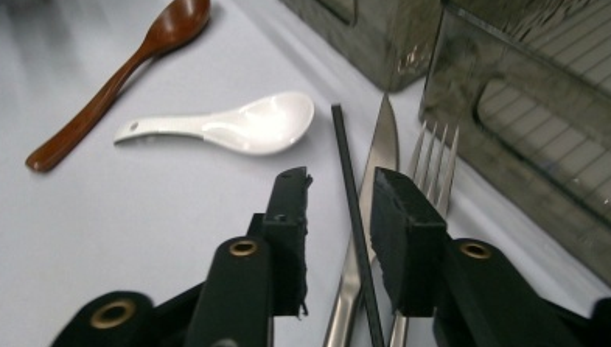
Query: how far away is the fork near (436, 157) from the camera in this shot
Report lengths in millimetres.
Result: Depth: 185 millimetres.
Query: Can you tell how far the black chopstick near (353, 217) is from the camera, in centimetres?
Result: Its depth is about 16.7 centimetres.
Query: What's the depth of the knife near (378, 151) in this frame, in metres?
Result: 0.191 metres from the camera.
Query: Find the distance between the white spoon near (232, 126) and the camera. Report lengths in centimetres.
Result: It's about 20.1 centimetres away.
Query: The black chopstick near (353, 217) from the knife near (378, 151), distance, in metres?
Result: roughly 0.045 metres
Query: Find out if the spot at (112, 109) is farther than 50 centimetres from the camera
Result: Nope.
